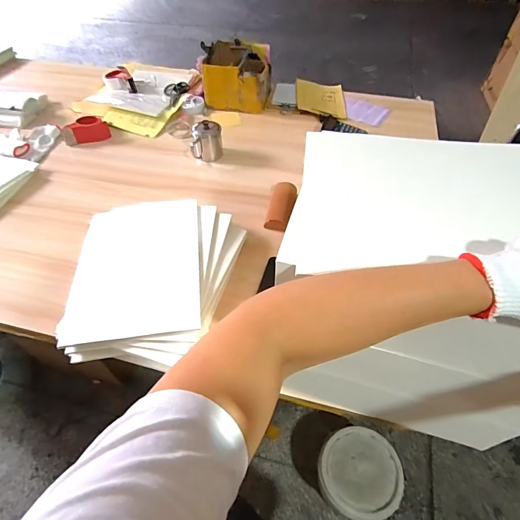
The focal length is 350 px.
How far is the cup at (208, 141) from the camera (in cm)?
110.2
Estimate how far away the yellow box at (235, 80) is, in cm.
132.0
